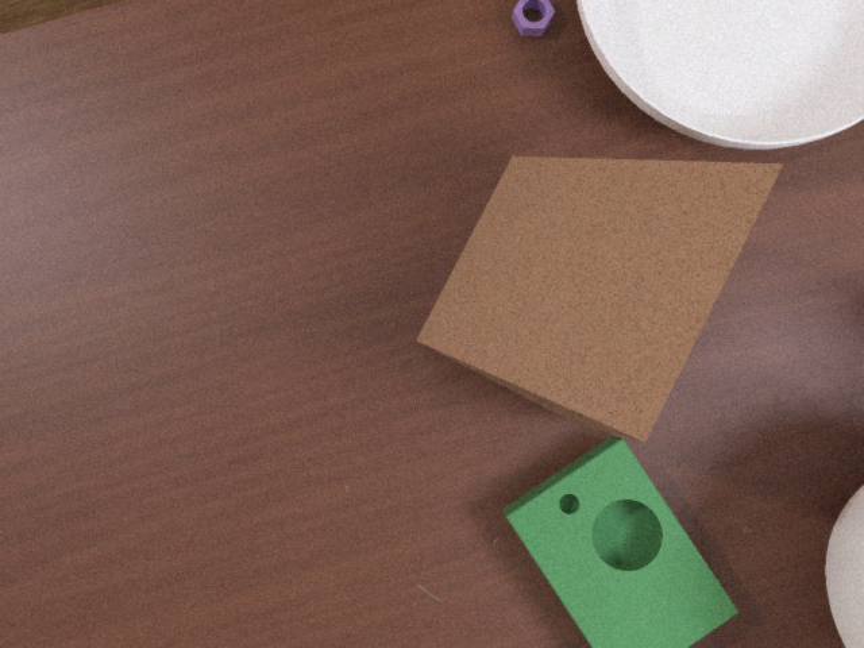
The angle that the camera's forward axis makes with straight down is 4°.
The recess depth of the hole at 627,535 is 1.5 cm.
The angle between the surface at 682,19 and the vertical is 90°.
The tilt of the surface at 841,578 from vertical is 11°.
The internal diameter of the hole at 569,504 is 0.8 cm.
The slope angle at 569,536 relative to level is 0°.
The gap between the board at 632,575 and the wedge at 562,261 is 1.3 cm.
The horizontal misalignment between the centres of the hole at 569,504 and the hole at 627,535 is 2.7 cm.
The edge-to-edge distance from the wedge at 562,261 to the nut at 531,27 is 5.6 cm.
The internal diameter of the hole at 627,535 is 2.9 cm.
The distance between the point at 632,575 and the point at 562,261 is 13.4 cm.
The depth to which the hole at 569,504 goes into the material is 0.7 cm.
